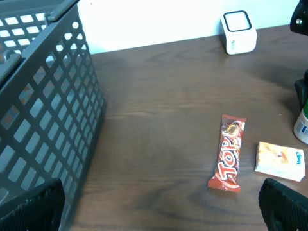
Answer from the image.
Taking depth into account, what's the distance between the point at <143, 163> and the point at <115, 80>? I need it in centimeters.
around 31.4 cm
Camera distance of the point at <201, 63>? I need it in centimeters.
around 63.3 cm
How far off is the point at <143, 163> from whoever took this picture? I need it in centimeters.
around 43.1 cm
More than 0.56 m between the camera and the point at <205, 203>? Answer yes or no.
no
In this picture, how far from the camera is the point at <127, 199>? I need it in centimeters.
around 38.7 cm
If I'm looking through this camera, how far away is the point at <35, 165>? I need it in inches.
around 10.4 in
